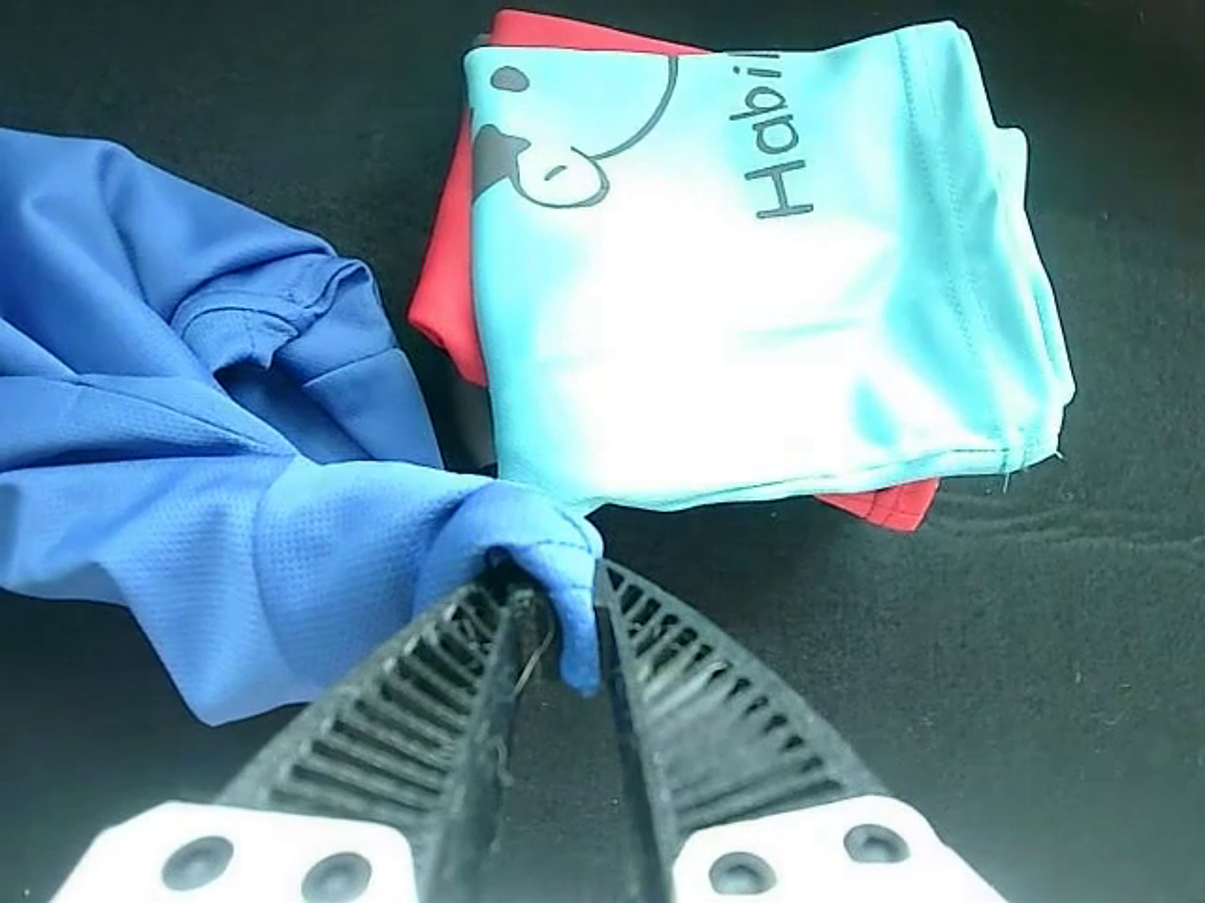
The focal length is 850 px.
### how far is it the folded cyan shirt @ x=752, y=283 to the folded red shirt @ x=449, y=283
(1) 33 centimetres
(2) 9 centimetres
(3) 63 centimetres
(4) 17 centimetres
2

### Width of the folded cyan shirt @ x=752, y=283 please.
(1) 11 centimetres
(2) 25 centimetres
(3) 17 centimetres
3

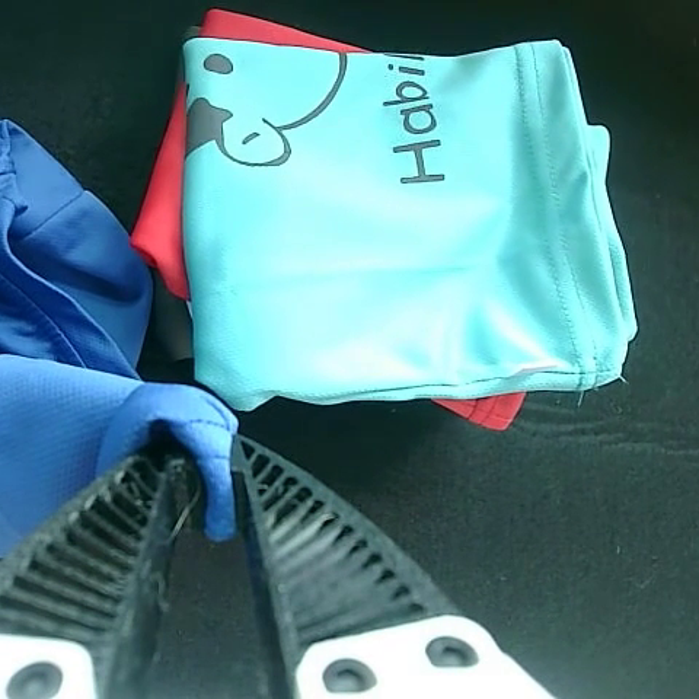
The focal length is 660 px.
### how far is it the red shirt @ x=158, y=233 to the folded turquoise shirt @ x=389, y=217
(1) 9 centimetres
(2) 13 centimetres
1

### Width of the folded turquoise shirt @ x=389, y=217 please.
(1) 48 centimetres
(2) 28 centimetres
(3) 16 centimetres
3

